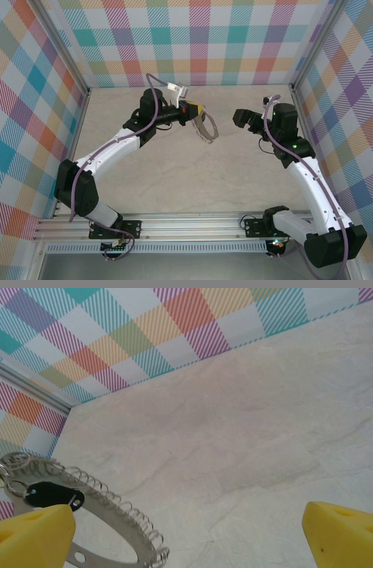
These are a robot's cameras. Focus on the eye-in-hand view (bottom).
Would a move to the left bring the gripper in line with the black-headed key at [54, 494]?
Yes
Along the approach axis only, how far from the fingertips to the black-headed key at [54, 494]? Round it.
Approx. 8 cm
